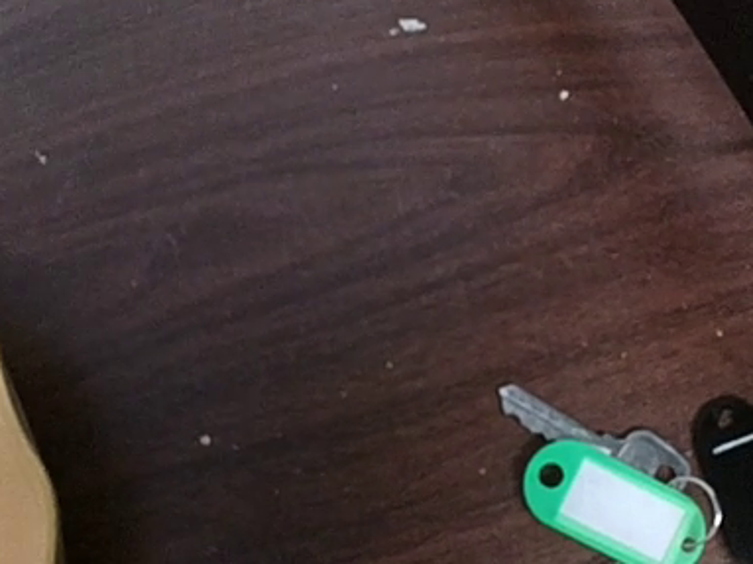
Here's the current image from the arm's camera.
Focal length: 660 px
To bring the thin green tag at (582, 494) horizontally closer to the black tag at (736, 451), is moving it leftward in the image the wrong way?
yes
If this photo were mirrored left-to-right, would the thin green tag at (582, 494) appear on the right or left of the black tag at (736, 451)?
right
